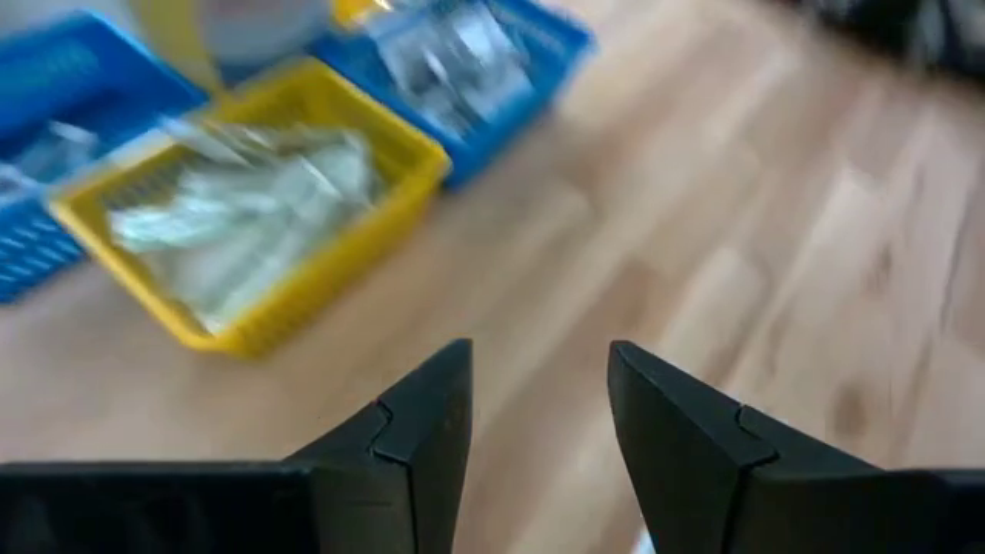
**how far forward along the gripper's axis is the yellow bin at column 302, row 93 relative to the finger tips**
About 21.8 centimeters.

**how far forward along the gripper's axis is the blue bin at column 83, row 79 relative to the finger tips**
About 22.9 centimeters.

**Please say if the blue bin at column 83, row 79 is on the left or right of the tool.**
I'd say left.

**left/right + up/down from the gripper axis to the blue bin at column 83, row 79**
Move 26.4 centimeters to the left and 6.9 centimeters up.

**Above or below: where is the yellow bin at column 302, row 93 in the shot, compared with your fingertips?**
The yellow bin at column 302, row 93 appears above the fingertips in the shot.

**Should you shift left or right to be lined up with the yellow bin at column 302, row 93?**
Left, judging by the image.

